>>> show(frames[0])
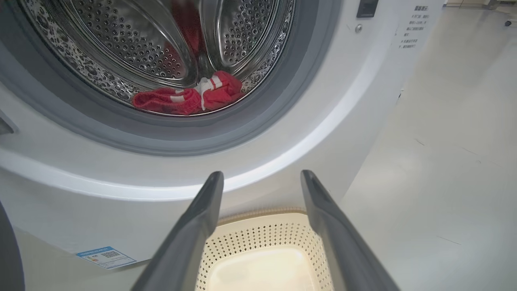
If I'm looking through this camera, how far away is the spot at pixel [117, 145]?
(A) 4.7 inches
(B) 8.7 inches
B
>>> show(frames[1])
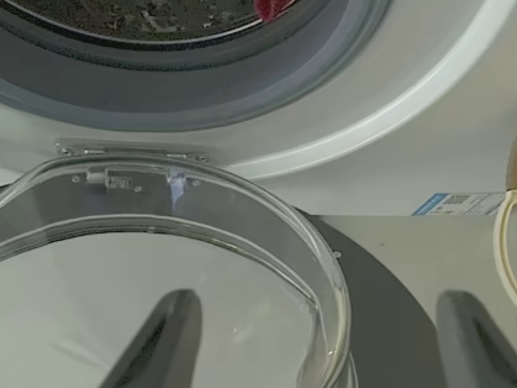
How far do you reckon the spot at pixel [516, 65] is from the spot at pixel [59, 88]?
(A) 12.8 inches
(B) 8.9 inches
A
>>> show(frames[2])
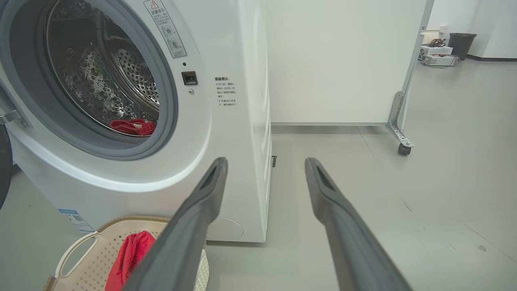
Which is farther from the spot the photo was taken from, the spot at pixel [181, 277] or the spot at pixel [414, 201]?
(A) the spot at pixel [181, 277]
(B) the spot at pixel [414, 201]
B
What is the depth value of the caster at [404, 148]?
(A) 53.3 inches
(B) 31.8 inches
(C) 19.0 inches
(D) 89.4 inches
B
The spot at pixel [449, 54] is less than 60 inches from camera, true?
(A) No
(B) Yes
A
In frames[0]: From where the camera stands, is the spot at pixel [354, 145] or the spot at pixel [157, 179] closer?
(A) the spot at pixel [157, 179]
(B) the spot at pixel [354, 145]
A
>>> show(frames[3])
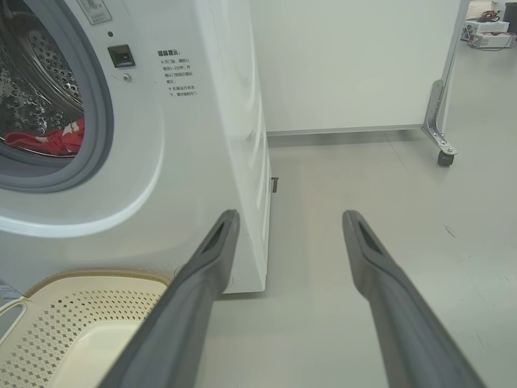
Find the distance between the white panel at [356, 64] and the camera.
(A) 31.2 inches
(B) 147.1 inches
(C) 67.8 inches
A
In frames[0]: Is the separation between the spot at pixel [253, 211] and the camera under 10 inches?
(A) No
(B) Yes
A
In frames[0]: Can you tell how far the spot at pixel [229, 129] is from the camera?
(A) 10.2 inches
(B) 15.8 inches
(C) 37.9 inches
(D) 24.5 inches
A
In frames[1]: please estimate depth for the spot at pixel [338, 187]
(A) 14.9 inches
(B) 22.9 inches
B
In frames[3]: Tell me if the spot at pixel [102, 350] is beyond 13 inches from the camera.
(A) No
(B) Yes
B
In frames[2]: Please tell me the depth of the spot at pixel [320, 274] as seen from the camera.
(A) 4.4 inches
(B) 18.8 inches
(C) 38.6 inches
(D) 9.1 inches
B
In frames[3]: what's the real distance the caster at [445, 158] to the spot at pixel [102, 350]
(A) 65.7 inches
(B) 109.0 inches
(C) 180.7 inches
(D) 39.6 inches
D
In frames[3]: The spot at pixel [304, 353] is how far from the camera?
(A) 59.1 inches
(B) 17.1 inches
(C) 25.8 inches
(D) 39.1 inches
B
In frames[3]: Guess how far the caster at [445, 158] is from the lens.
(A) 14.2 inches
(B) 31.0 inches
B
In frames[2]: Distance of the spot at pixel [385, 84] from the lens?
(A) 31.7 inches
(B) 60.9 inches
A
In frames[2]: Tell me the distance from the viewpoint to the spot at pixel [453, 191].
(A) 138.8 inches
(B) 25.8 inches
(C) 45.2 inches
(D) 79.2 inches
B
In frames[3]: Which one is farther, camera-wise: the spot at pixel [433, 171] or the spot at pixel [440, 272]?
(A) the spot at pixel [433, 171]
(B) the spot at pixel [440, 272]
A
